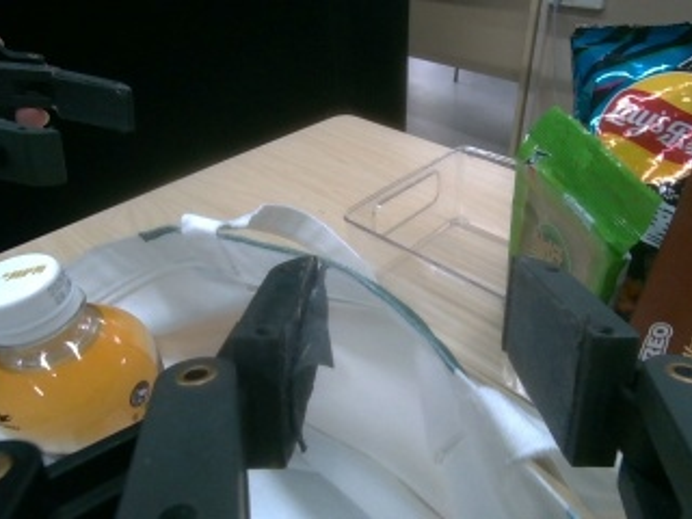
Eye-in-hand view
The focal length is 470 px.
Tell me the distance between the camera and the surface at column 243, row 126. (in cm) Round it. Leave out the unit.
142
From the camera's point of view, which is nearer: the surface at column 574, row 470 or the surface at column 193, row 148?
surface at column 574, row 470
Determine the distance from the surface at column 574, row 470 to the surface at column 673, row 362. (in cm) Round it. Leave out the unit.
23
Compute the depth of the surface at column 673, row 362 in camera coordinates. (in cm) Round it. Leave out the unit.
6
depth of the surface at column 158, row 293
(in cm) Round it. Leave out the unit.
28
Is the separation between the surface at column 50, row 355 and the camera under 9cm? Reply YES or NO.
NO
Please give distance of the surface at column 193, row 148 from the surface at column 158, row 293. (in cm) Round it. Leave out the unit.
115
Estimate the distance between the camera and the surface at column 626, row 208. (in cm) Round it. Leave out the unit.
20
